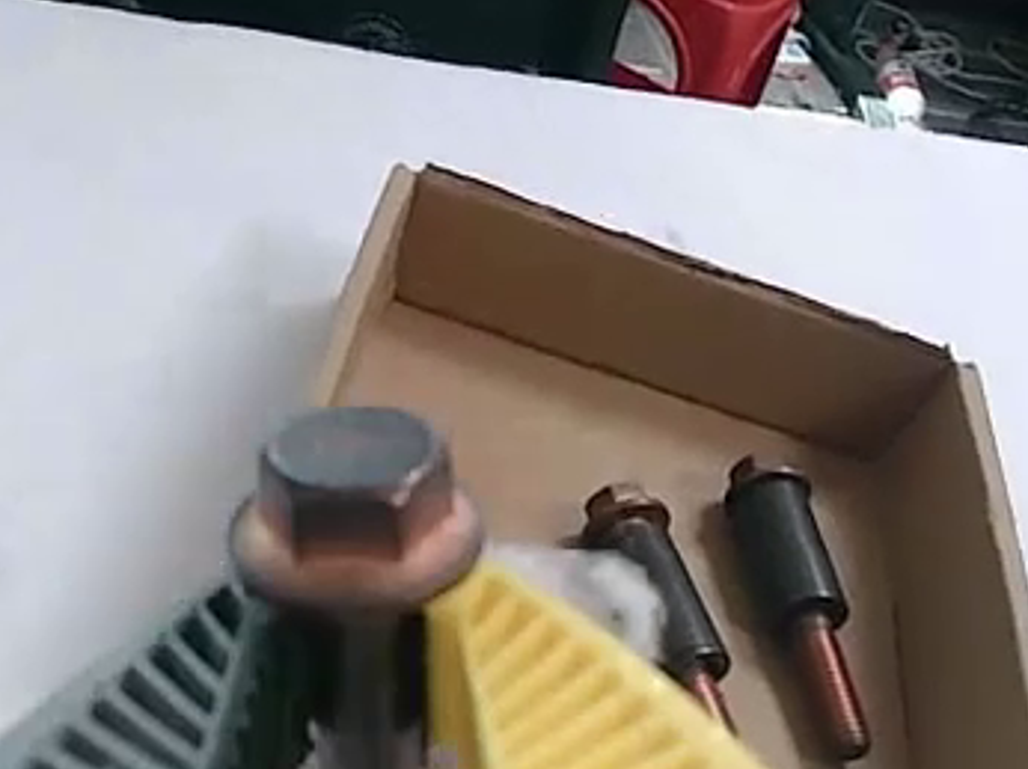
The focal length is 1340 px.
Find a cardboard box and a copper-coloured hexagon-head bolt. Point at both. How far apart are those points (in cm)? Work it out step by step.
Cardboard box: at (577, 357), depth ≈ 36.1 cm
Copper-coloured hexagon-head bolt: at (788, 571), depth ≈ 31.1 cm
Gap in the image plane ≈ 6.4 cm
Depth gap = 36.1 − 31.1 = 5.0 cm
Distance = √(gap in the image plane² + depth gap²) = √(6.4² + 5.0²) = 8.1 cm
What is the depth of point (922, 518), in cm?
32.7
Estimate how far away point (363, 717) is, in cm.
12.3
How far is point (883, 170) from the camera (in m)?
0.466
